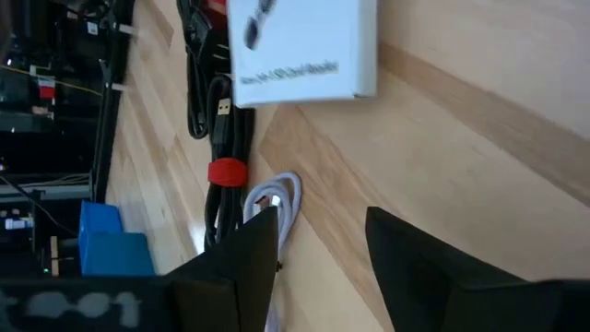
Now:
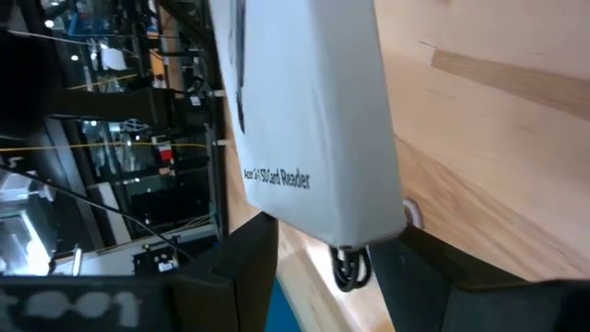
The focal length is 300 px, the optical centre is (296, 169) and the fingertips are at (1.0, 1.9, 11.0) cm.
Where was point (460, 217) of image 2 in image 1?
[336, 196]
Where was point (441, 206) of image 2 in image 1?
[322, 183]
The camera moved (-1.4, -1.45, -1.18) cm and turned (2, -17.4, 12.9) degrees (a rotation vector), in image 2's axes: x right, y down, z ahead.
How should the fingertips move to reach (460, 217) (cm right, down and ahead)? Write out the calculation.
Match in image 1: (336, 196)
Lens distortion: small
With the camera's turn undone = (336, 196) rotated by (-2, 17.4, -12.9) degrees = (442, 188)
Shift in y = 188 − 217 = -29 px
Pixels from centre = 188 − 169 = 19 px
Depth = (focal length × move down − pixels from centre × move ahead) ÷ shift = (300 × (-1.45) − 19 × (-1.18)) ÷ (-29) = (-435 − (-22.42)) ÷ (-29) = -412.58 ÷ (-29) = 14.2 cm
Right of the camera = (x − centre x) × depth ÷ focal length = (460 − 296) × 14.2 ÷ 300 = 7.8 cm
Down from the camera = (y − centre y) × depth ÷ focal length = (217 − 169) × 14.2 ÷ 300 = 2.3 cm
From the fingertips = (right, down, depth) − fingertips = (7.8, 2.3, 14.2) − (1.0, 1.9, 11.0) = (6.8, 0.4, 3.2) cm
Is that point where the fingertips would close? no
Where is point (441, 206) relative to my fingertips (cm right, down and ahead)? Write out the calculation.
Match in image 1: (322, 183)
Lens distortion: small
With the camera's turn undone = (322, 183) rotated by (-2, 17.4, -12.9) degrees = (423, 178)
Shift in y = 178 − 206 = -28 px
Pixels from centre = 178 − 169 = 9 px
Depth = (focal length × move down − pixels from centre × move ahead) ÷ shift = (300 × (-1.45) − 9 × (-1.18)) ÷ (-28) = (-435 − (-10.62)) ÷ (-28) = -424.38 ÷ (-28) = 15.2 cm
Right of the camera = (x − centre x) × depth ÷ focal length = (441 − 296) × 15.2 ÷ 300 = 7.3 cm
Down from the camera = (y − centre y) × depth ÷ focal length = (206 − 169) × 15.2 ÷ 300 = 1.9 cm
From the fingertips = (right, down, depth) − fingertips = (7.3, 1.9, 15.2) − (1.0, 1.9, 11.0) = (6.3, 0.0, 4.2) cm
Is that point where the fingertips would close? no
